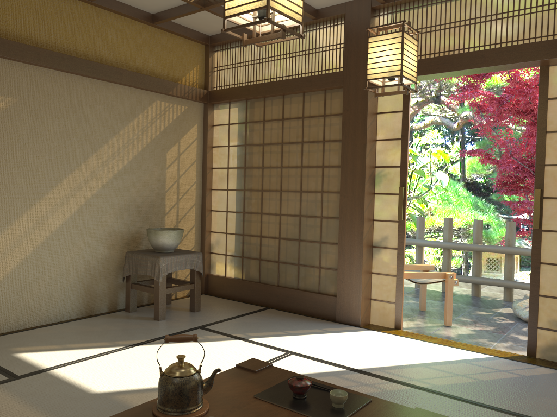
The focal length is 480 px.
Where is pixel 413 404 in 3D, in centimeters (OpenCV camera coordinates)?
(78, 113, 278)

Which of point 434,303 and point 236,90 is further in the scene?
point 434,303

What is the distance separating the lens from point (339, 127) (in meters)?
4.63

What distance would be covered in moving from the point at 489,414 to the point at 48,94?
410 cm

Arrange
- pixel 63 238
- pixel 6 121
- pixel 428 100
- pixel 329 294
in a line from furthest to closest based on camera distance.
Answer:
pixel 428 100, pixel 329 294, pixel 63 238, pixel 6 121

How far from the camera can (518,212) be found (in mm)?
6629

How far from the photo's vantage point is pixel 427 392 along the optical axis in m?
2.96

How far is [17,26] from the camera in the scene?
3.95 m

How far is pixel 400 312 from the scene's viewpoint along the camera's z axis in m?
4.37

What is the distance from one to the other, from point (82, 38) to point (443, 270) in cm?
529

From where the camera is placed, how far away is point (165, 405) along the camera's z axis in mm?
1826

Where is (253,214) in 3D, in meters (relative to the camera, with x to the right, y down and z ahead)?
(-0.28, 0.06, 5.30)

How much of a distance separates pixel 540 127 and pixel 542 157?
224 millimetres

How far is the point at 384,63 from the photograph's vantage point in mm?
2688

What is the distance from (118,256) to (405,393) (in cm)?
307

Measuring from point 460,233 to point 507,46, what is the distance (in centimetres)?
669

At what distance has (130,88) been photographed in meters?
4.82

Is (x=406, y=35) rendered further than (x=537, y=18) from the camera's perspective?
No

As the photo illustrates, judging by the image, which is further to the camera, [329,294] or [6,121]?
[329,294]

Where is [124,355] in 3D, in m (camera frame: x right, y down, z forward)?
(-1.11, 1.06, 3.46)

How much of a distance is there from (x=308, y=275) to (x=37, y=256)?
249 centimetres

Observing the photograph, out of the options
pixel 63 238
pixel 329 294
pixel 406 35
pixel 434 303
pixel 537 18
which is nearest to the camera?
pixel 406 35

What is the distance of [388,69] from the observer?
2.67m
